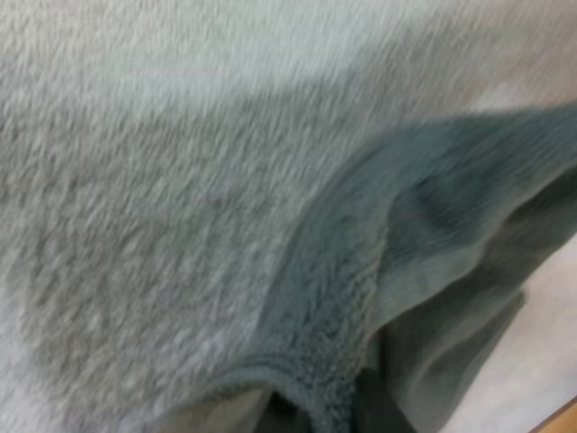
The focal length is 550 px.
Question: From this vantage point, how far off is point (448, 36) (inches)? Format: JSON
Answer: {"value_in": 11.4}

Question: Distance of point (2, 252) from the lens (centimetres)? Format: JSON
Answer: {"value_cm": 19.2}

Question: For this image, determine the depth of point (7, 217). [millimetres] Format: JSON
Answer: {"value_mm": 191}

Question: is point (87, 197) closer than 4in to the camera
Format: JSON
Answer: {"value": false}

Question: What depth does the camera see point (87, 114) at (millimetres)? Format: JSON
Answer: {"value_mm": 198}

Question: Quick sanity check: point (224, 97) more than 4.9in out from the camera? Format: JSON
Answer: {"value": true}

